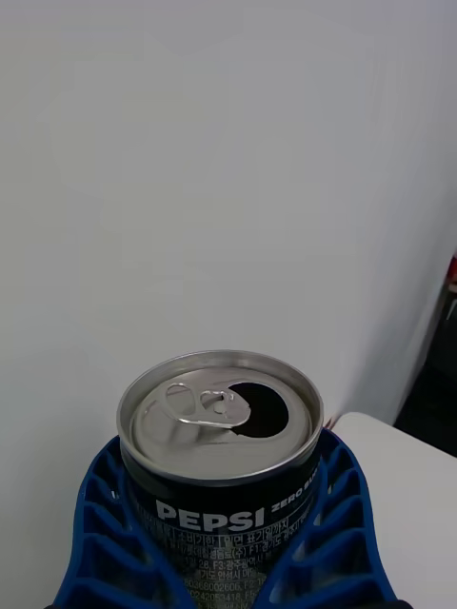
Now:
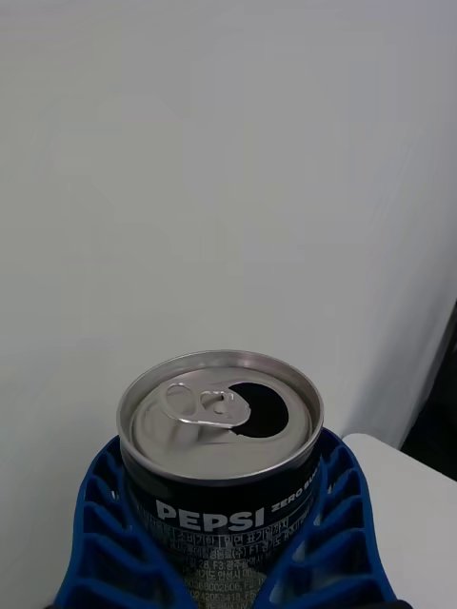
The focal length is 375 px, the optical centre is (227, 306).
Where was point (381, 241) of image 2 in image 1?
[364, 245]
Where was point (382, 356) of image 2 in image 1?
[372, 342]
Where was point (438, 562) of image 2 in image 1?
[422, 523]
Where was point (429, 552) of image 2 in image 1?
[415, 515]
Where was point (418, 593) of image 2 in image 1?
[404, 549]
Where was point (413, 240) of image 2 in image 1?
[397, 236]
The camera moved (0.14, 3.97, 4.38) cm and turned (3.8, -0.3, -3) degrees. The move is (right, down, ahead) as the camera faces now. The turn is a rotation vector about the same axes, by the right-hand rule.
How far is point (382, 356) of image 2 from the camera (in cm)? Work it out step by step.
Match in image 1: (372, 342)
Lens distortion: small
With the camera's turn undone = (372, 342) rotated by (-3.8, 0.3, 3) degrees = (373, 375)
Shift in y = 375 − 356 = 19 px
Pixels from centre = 375 − 306 = 69 px
Depth = (focal length × move down − pixels from centre × move ahead) ÷ shift = (375 × 3.97 − 69 × 4.38) ÷ 19 = (1488.75 − 302.22) ÷ 19 = 1186.53 ÷ 19 = 62.4 cm
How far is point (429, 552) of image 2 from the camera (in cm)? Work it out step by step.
Match in image 1: (415, 515)
Lens distortion: small
With the camera's turn undone = (415, 515) rotated by (-3.8, 0.3, 3) degrees = (413, 560)
Shift in x = 413 − 429 = -16 px
Pixels from centre = 413 − 227 = 186 px
Depth = (focal length × move right − pixels from centre × move ahead) ÷ shift = (375 × 0.14 − 186 × 4.38) ÷ (-16) = (52.5 − 814.68) ÷ (-16) = -762.18 ÷ (-16) = 47.6 cm
